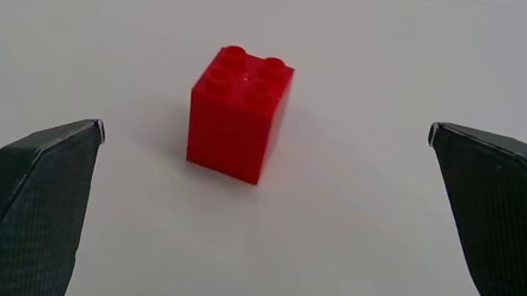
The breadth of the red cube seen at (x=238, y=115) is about 31 mm.
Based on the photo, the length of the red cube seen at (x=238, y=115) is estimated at 45 mm.
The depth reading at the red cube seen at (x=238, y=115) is 157 mm.
